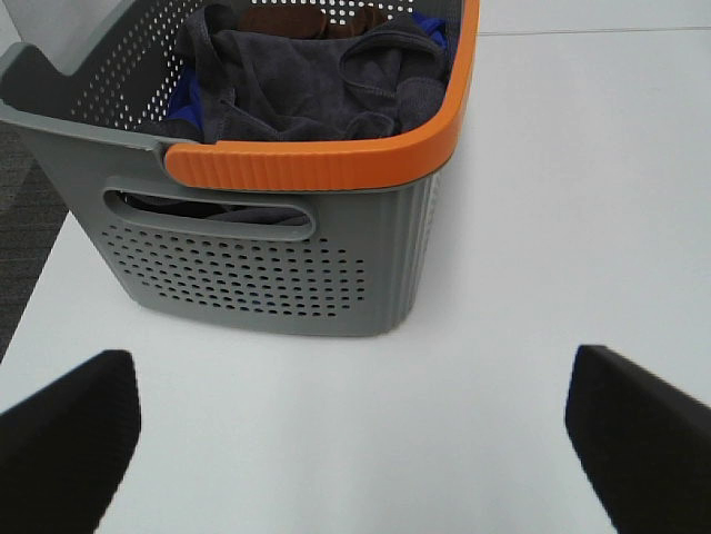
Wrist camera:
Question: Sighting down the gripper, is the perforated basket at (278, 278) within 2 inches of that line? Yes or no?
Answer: No

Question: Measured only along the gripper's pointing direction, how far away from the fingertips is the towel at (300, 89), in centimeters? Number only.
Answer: 43.4

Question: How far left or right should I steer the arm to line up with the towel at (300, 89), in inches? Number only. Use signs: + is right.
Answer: -1.7

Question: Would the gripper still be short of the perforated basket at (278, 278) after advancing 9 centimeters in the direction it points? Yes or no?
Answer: Yes

